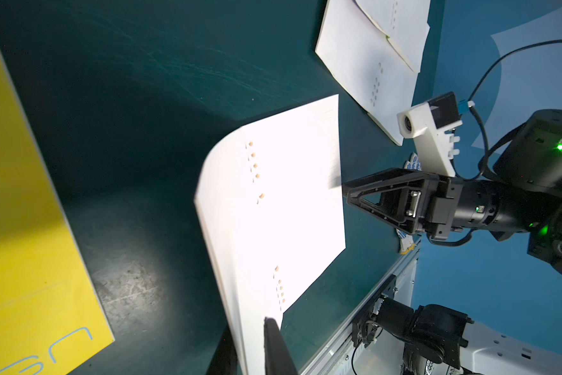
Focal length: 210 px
(1) how much the gripper must go left-right, up-down and front-back for touching the white page located at 361,59 (centimeters)? Reply in plain English.
Solution: It needs 14.1 centimeters to the right, 11.2 centimeters up and 25.9 centimeters forward.
(2) How far to the left or right of where the gripper is pointing is the yellow notebook (centimeters)? Reply in plain English.
Solution: 12.5 centimeters to the left, roughly.
(3) From the tips of the fingers, how far forward along the approach axis is the yellow notebook (centimeters)? Reply in plain English.
Solution: Around 1.4 centimeters to go.
